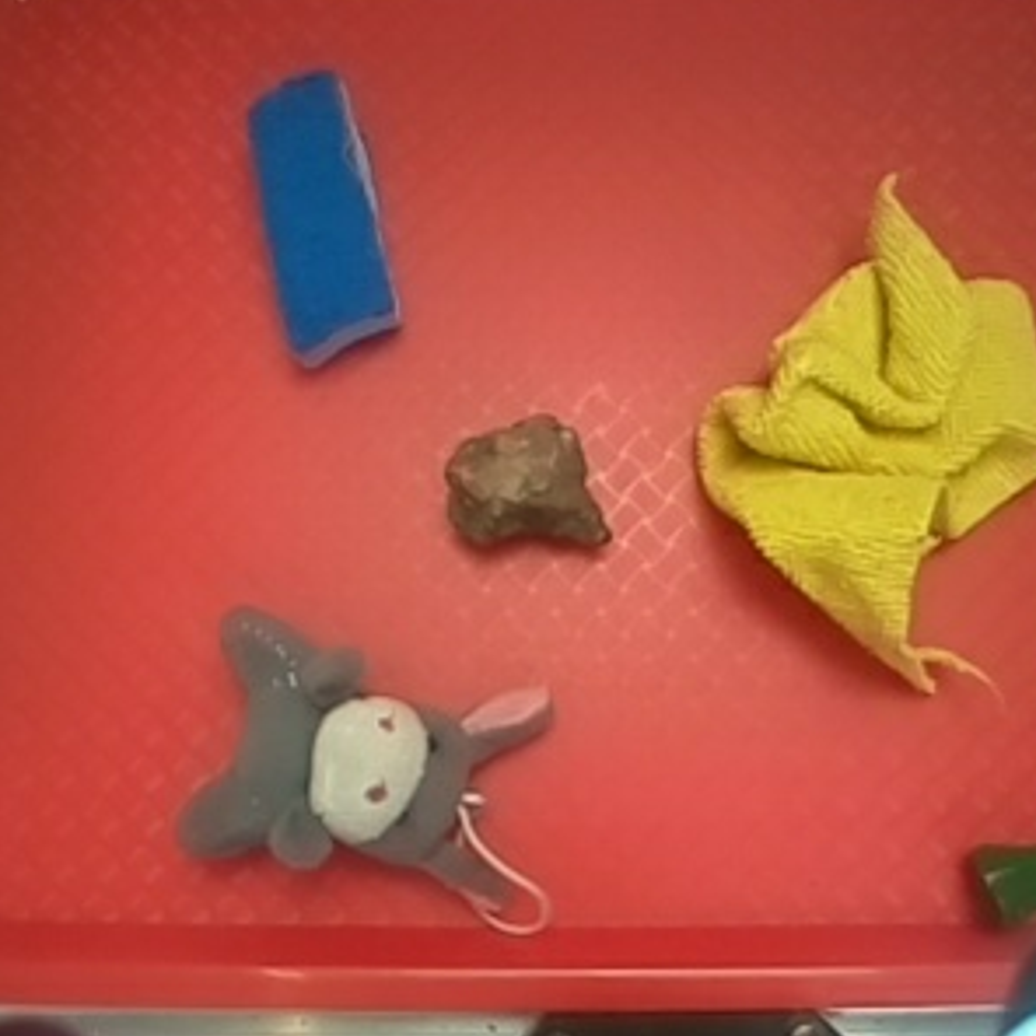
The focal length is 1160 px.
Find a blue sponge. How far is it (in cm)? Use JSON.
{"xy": [323, 215], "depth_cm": 31.0}
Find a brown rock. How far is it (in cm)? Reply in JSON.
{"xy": [526, 488], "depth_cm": 29.6}
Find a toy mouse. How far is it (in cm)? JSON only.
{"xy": [351, 768], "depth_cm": 27.9}
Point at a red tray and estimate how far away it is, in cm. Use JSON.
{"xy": [575, 943], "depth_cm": 29.5}
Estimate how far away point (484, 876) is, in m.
0.300
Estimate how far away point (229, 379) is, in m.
0.313
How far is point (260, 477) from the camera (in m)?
0.311
